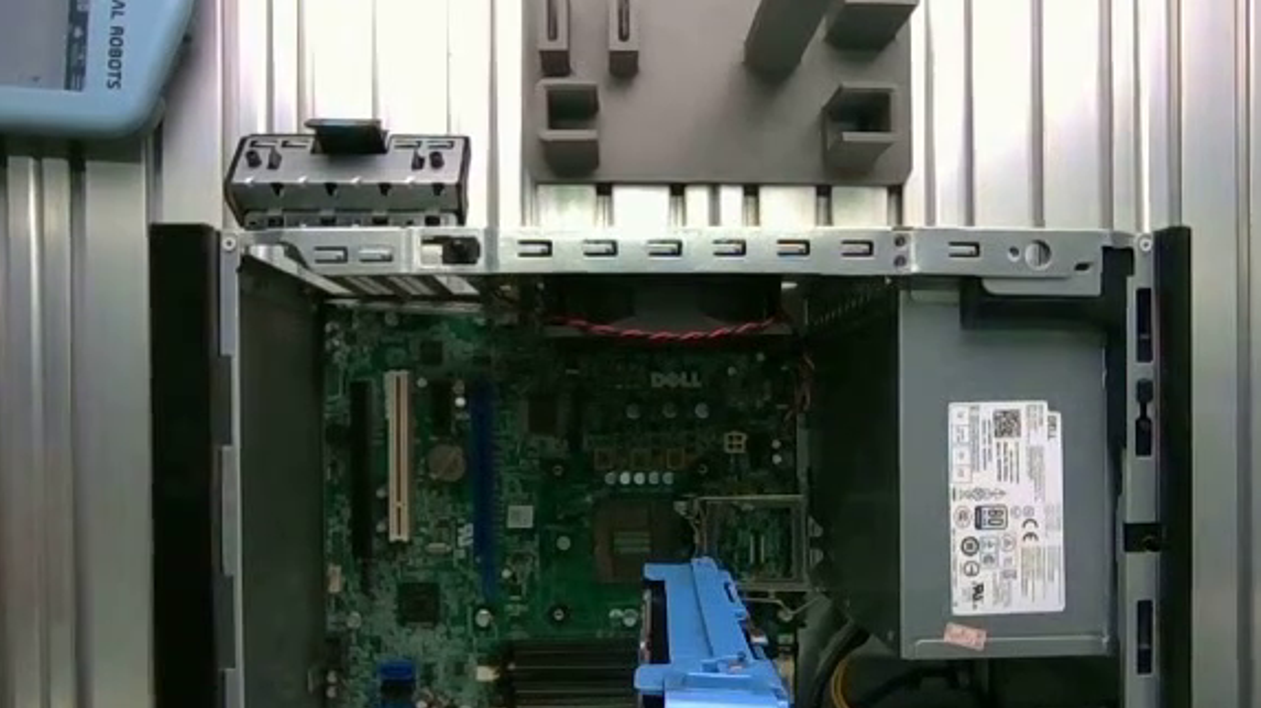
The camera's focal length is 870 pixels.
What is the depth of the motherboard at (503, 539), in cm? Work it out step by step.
Real span ≈ 24.5 cm
Edges: (326, 539), (808, 539)
Apparent span = 808 - 326 = 482 px
Distance = focal length × real span / apparent span = 870 × 24.5 / 482 = 44.2 cm
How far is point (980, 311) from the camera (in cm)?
31.2
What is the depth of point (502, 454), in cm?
44.8
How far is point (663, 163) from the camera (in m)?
0.463
